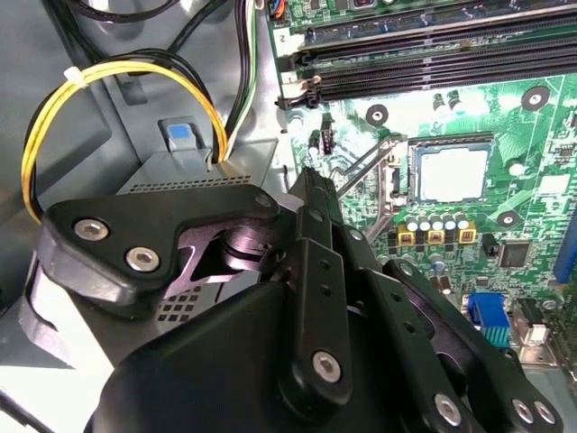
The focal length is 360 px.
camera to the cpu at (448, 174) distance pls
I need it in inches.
Approximately 7.7 in.
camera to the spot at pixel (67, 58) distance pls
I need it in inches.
Approximately 7.3 in.
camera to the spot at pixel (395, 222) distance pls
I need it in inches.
Approximately 9.0 in.
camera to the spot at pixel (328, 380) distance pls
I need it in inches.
Approximately 2.4 in.
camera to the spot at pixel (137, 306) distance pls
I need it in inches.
Approximately 2.7 in.
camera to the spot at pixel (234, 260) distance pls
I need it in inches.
Approximately 4.4 in.
